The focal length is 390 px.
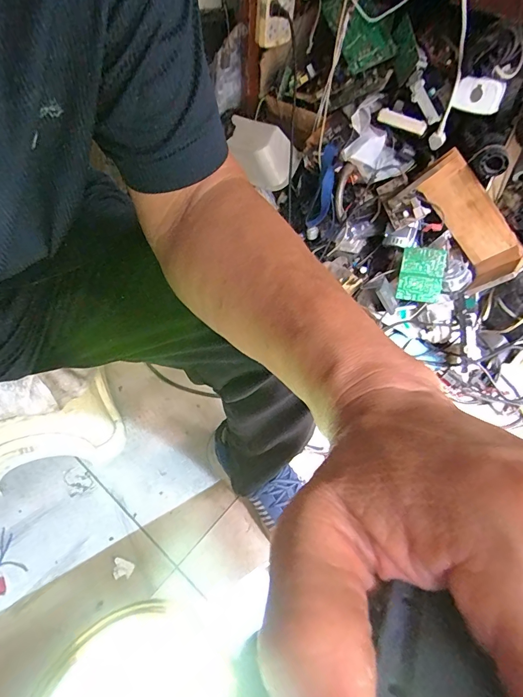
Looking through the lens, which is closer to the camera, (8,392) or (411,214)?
(8,392)

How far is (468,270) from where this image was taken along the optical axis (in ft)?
3.109

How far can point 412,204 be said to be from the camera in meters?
0.908

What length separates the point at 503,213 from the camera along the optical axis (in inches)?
34.80

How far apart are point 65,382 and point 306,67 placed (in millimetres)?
888

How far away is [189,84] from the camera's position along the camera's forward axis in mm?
248

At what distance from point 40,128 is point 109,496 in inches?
25.64

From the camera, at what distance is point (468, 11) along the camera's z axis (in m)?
0.726

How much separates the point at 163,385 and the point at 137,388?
0.056 m

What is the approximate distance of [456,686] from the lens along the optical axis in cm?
8.0

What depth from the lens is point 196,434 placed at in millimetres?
791

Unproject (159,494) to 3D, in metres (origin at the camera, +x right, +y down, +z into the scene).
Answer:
(-0.190, 0.272, 0.728)

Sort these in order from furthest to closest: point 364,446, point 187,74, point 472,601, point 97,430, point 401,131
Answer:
1. point 401,131
2. point 97,430
3. point 187,74
4. point 364,446
5. point 472,601

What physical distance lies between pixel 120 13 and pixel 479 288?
0.911m

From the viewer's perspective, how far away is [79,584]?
0.640 m

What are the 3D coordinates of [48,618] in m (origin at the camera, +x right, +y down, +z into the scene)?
(-0.332, 0.421, 0.611)

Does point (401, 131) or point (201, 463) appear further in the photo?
point (401, 131)

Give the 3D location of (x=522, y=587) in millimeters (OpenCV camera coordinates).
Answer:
(48, 44, 72)

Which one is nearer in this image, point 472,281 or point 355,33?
point 355,33

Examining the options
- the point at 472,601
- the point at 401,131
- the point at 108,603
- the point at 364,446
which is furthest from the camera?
the point at 401,131

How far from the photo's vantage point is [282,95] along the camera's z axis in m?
0.949

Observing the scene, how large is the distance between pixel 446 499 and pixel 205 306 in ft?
0.658

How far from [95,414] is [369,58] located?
3.035 feet
